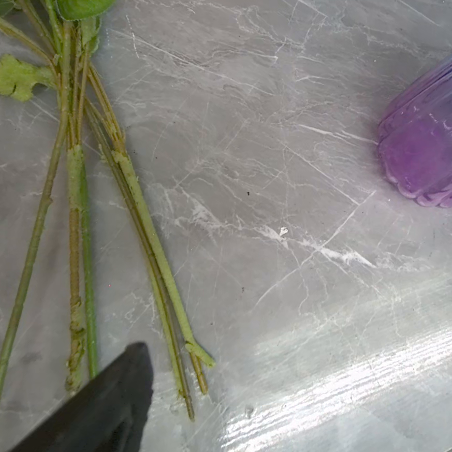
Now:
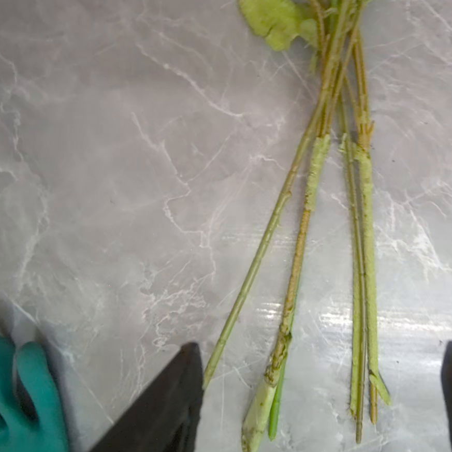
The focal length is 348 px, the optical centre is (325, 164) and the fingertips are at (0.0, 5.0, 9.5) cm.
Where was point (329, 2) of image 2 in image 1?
[55, 52]
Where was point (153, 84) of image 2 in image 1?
out of view
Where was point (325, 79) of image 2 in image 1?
[64, 104]
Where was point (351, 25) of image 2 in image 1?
[81, 65]
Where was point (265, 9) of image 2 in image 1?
[7, 74]
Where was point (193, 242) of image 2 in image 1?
out of view
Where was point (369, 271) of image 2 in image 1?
[157, 249]
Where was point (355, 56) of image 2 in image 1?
[92, 86]
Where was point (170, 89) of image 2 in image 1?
out of view
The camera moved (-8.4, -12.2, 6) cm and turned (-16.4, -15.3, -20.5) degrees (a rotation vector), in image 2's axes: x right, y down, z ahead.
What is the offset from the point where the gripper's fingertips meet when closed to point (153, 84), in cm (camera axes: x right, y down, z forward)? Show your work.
Match in image 1: out of view, so can't triangulate
Depth ≈ 23.8 cm
Right of the camera ≈ -11.7 cm
Down from the camera ≈ -5.1 cm
From the fingertips = (right, down, depth) − fingertips = (-11.7, -5.1, 23.8) − (0.0, 5.0, 9.5) = (-11.7, -10.1, 14.3) cm
Is that point where the fingertips would close? no
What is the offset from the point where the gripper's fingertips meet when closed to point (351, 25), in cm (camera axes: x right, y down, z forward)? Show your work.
Match in image 1: (81, 65)
Lens distortion: small
With the camera's turn undone = (81, 65) rotated by (16.4, 15.3, 20.5) degrees = (239, -102)
Shift in y = -102 − 25 = -127 px
Pixels from centre = -102 − 164 = -266 px
Depth = (focal length × move down − pixels from centre × move ahead) / shift = (348 × (-12.2) − (-266) × 6) / (-127) = (-4245.6 − (-1596)) / (-127) = -2649.6 / (-127) = 20.9 cm
Right of the camera ≈ 1.6 cm
Down from the camera ≈ -7.8 cm
From the fingertips = (right, down, depth) − fingertips = (1.6, -7.8, 20.9) − (0.0, 5.0, 9.5) = (1.6, -12.8, 11.4) cm
Is that point where the fingertips would close? no
